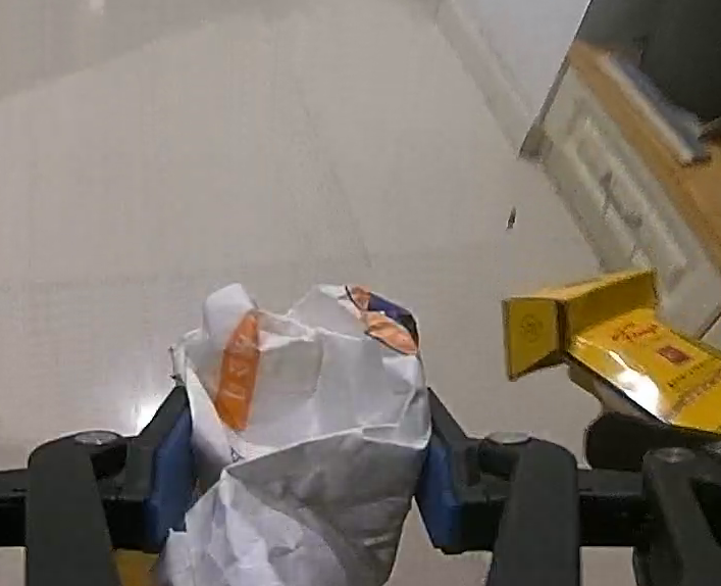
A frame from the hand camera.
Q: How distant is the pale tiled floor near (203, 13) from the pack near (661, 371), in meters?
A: about 1.418 m
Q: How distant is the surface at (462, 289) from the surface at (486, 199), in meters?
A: about 0.216 m
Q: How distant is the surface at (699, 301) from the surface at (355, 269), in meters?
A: about 0.501 m
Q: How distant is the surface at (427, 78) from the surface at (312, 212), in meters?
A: about 0.476 m
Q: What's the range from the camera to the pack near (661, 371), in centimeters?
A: about 20.2 cm
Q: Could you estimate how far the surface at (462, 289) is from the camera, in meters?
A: about 1.128 m
